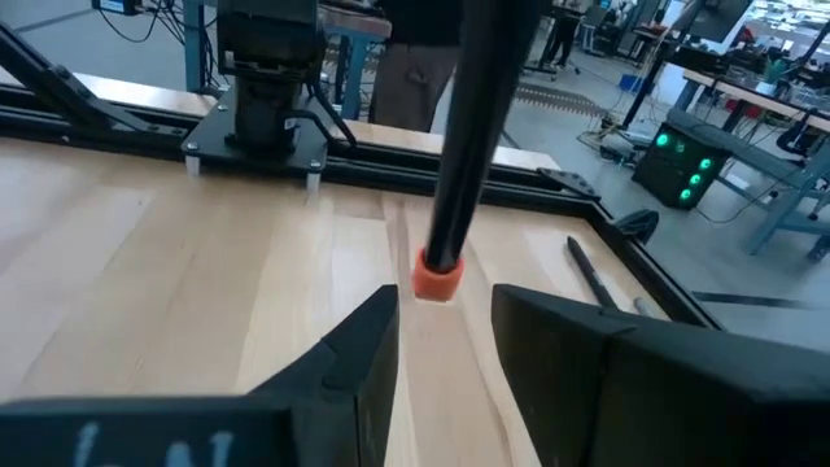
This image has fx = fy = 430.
Input: Can you tell me the distance from the gripper's fingers to the thin black stick at (468,130), in inches?
Output: 2.3 in
